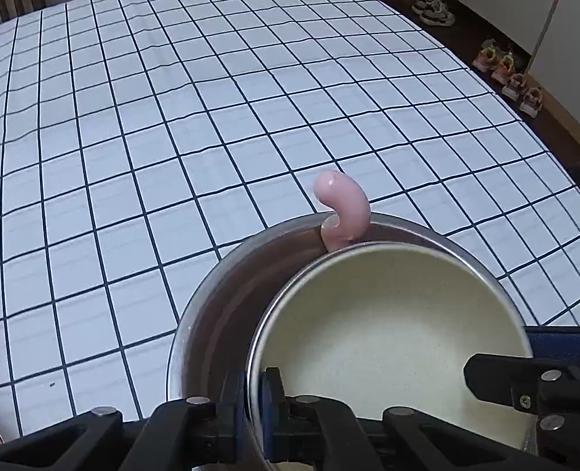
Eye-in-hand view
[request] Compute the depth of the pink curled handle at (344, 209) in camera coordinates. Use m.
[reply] Around 0.192 m.
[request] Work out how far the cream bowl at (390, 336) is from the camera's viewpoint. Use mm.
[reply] Around 173 mm.
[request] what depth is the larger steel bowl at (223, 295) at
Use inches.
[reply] Around 8.2 in.
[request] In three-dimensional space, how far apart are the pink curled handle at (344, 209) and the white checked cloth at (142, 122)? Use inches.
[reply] Around 9.3 in.
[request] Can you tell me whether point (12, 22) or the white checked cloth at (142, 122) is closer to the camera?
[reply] The white checked cloth at (142, 122).
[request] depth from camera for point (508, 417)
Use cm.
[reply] Around 15.2 cm.
